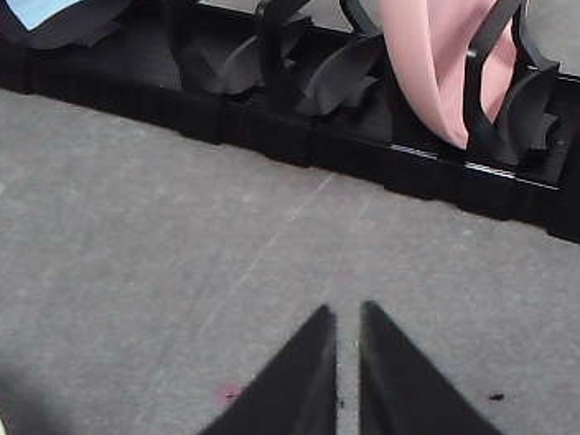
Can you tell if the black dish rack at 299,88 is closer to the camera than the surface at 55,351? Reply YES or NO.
NO
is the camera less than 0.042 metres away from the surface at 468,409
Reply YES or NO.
NO
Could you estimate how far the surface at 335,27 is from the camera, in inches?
about 19.2 inches
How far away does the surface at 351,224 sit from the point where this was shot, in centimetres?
about 32.7 centimetres
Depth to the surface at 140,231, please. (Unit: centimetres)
about 32.9 centimetres
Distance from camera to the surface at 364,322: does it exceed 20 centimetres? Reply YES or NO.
NO
